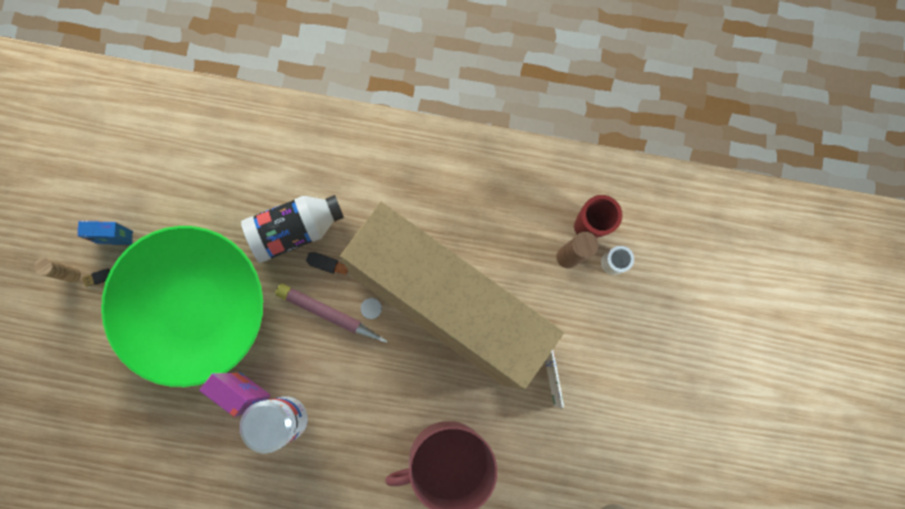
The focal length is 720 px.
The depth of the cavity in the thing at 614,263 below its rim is 1.1 inches.
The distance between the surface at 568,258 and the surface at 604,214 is 3.0 inches.
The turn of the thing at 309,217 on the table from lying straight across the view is 23 deg.
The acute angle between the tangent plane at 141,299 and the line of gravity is 59 deg.
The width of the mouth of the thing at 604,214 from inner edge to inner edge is 1.5 inches.
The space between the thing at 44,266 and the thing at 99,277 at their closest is 0.2 inches.
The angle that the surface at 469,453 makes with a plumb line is 90 deg.
